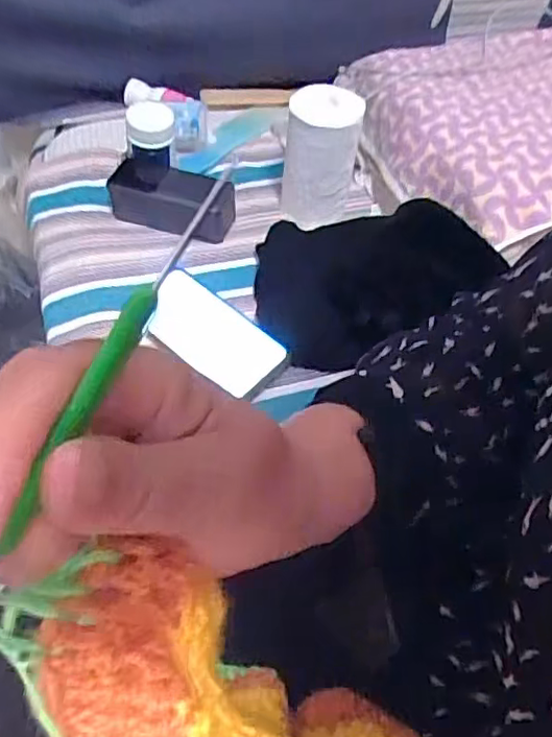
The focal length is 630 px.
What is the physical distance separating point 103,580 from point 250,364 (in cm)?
49.5

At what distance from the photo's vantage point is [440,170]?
656mm

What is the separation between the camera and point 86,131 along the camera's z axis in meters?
0.841

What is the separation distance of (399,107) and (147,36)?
38.8cm

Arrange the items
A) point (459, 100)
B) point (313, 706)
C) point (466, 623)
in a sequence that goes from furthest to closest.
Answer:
point (459, 100)
point (466, 623)
point (313, 706)

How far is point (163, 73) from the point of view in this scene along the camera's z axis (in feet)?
3.106

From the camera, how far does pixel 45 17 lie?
2.714ft

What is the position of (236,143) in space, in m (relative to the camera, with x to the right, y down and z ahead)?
(-0.052, -0.300, 0.828)

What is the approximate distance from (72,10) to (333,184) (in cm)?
44.0

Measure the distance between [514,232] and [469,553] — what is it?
0.364 m

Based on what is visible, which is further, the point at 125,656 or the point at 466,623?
the point at 466,623

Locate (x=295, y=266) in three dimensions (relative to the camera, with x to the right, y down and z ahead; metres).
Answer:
(0.020, -0.102, 0.624)

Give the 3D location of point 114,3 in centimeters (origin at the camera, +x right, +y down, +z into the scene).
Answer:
(-21.3, -48.3, 82.4)

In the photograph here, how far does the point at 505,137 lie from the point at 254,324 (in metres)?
0.355

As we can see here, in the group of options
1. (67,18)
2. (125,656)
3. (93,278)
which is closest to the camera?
(125,656)

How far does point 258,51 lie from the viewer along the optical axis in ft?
3.268

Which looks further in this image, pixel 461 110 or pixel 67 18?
pixel 67 18

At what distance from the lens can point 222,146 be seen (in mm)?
819

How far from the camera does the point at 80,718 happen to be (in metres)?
0.148

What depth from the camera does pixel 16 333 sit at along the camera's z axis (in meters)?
0.831

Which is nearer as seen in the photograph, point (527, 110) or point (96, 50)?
point (527, 110)

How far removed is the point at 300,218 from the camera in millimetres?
725

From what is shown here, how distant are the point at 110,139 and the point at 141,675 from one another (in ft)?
2.541
